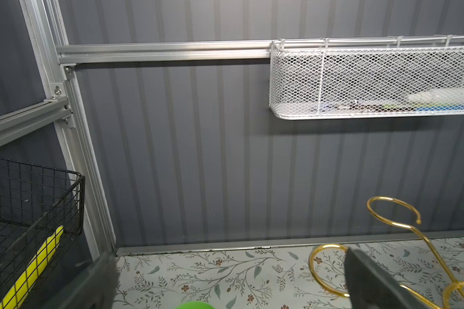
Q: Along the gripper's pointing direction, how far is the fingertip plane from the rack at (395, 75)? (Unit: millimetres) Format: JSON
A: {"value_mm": 324}
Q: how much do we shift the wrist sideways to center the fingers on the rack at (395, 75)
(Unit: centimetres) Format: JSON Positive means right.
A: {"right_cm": 28.2}
